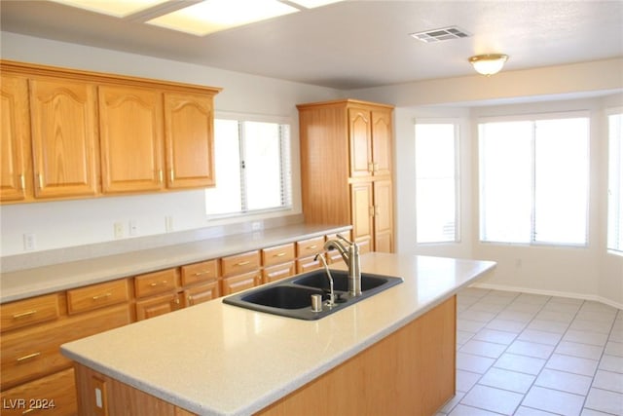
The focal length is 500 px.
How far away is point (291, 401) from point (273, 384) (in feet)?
0.92

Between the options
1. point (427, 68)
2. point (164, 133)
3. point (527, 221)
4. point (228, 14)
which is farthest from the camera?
point (527, 221)

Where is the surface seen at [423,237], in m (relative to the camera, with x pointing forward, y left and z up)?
(6.38, -1.43, -0.37)

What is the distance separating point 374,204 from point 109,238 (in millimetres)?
2933

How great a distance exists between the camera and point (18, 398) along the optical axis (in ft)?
8.86

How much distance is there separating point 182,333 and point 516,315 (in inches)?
163

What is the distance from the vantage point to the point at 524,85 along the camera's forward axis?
5.12 meters

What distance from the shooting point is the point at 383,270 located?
3.05 m

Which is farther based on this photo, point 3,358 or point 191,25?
point 191,25

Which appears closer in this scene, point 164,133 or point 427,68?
point 164,133

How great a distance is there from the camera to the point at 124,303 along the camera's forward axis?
10.3 feet

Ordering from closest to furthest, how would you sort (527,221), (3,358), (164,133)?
(3,358) < (164,133) < (527,221)

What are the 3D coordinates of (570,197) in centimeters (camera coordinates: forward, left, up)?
(581, -300, 12)

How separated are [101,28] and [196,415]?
262cm

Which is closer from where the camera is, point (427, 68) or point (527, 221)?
point (427, 68)

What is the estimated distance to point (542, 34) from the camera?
3637mm

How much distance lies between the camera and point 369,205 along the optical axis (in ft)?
18.2

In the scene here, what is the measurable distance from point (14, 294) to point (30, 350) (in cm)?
34

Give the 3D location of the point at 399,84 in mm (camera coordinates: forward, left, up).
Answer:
(5848, -1026, 1440)

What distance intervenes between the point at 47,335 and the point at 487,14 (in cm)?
319

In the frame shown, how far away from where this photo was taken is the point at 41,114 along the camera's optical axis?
299cm

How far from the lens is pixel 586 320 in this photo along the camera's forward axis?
494cm

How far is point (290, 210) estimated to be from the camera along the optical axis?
543cm
